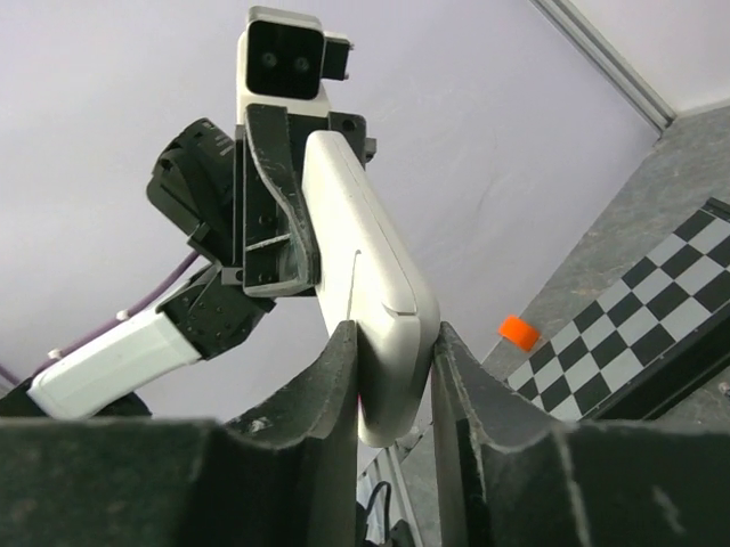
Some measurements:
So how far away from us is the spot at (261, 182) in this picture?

About 10.2 in.

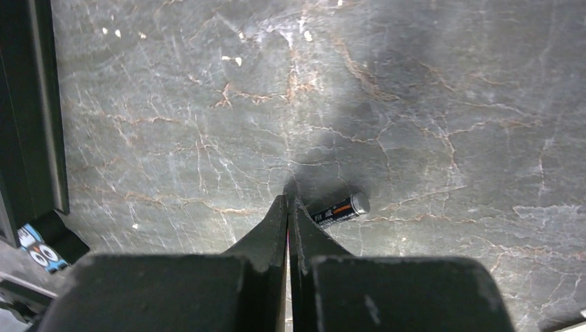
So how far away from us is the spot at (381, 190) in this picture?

About 5.2 in.

